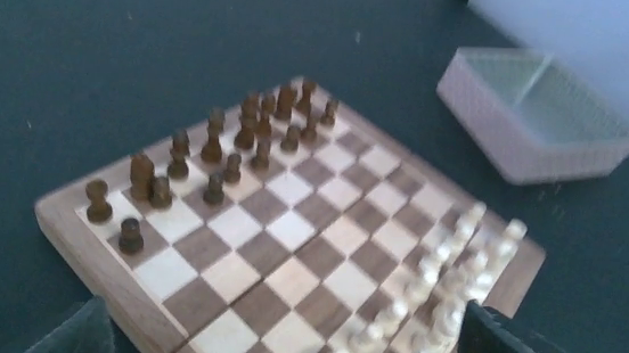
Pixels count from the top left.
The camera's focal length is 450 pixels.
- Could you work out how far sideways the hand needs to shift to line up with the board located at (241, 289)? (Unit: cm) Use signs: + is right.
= -3.1
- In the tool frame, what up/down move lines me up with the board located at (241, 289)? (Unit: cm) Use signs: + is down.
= 12.2
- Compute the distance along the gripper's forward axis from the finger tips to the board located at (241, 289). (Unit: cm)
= 15.9
